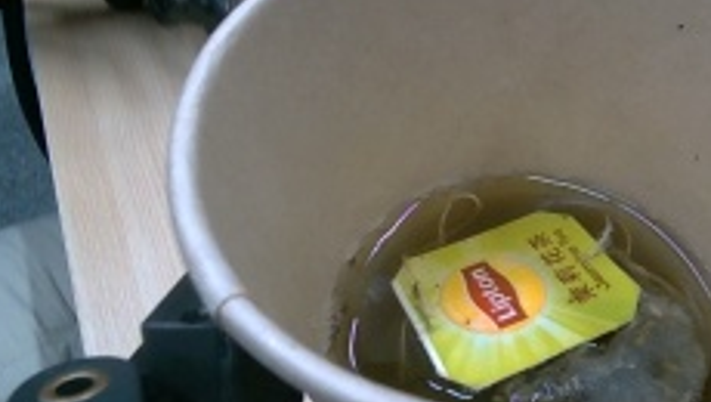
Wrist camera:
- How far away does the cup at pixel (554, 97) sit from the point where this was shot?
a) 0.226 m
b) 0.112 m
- b)
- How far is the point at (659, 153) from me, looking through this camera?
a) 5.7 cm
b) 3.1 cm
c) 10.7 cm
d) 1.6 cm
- c)
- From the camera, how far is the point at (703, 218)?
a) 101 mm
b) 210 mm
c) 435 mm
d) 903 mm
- a)
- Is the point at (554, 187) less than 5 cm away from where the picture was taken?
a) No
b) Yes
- a)
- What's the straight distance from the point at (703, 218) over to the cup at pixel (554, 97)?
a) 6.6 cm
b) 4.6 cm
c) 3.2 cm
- c)
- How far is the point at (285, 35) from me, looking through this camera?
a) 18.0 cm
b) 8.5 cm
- b)
